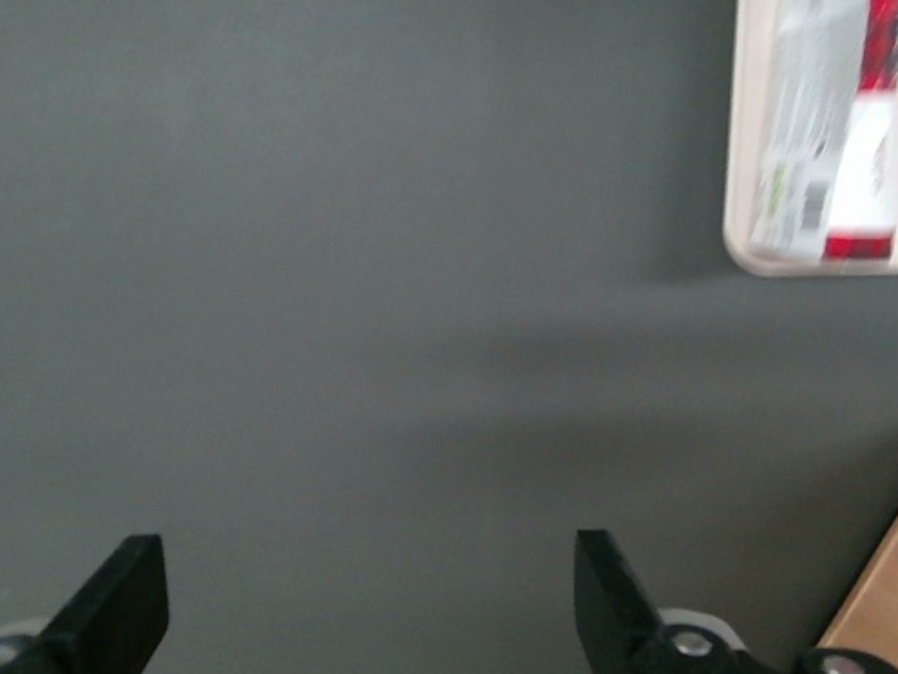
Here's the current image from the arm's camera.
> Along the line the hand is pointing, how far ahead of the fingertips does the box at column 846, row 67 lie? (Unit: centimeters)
26.6 centimeters.
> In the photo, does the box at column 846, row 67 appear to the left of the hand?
No.
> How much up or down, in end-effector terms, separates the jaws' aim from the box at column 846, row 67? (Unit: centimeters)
15.2 centimeters up.
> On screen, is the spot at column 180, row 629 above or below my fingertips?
Below.
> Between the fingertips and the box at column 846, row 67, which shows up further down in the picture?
The fingertips.
